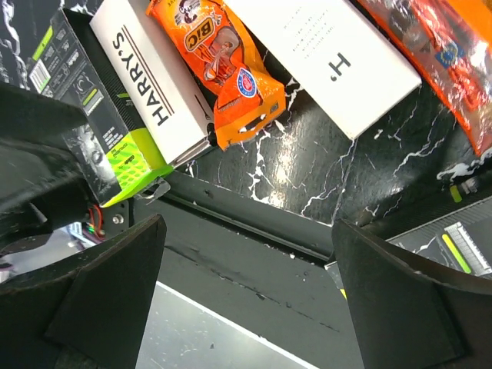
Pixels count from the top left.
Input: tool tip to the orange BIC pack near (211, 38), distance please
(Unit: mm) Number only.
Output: 196
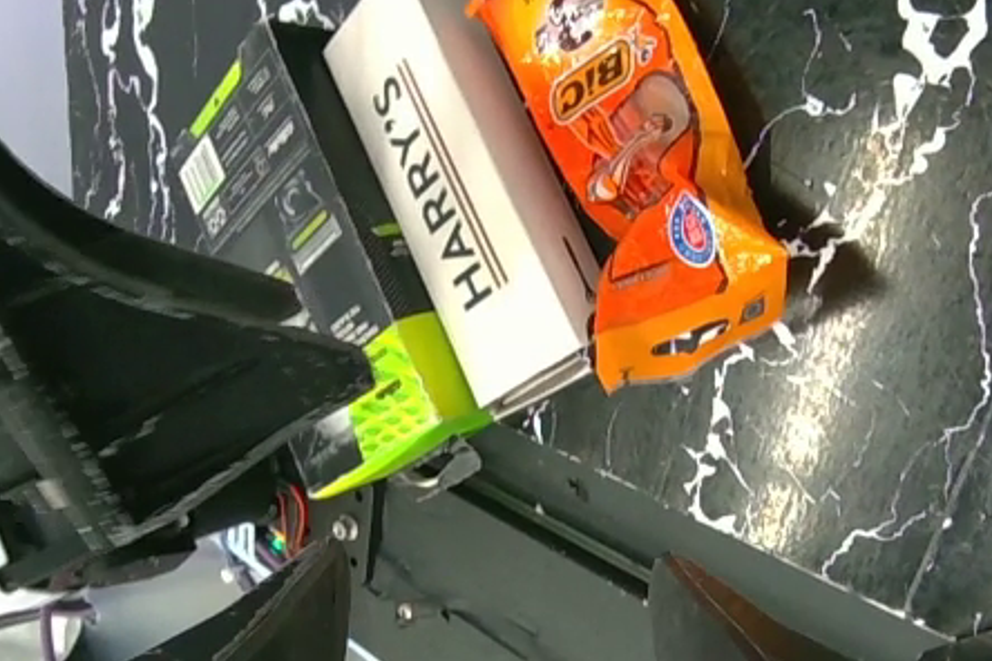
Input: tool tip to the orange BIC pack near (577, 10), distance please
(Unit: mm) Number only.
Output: 227
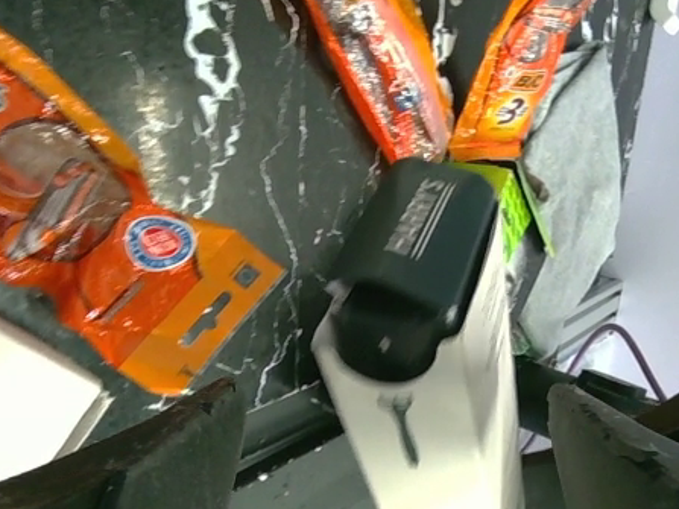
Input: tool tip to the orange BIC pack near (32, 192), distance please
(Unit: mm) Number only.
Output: 142
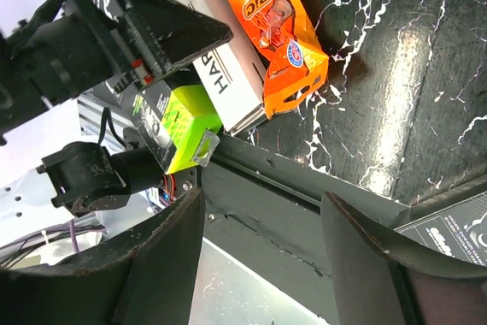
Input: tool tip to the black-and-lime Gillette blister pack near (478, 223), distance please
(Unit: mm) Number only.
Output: 130
